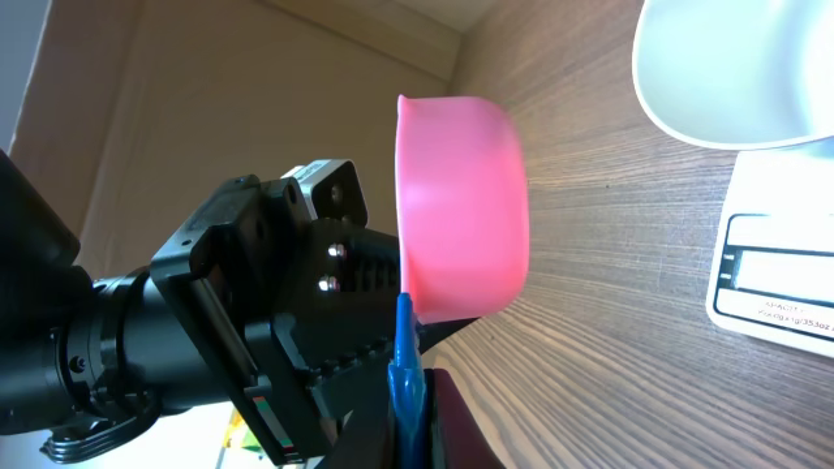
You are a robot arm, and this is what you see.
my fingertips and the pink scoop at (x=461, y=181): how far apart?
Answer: 5.2 centimeters
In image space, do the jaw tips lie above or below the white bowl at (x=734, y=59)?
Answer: Below
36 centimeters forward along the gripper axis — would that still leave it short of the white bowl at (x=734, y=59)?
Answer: No
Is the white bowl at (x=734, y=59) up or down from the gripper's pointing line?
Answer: Up
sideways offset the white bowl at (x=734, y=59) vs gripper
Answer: 16.4 centimeters to the right
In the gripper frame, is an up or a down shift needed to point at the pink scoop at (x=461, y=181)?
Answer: Up
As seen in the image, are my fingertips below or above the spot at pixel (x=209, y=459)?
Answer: Above
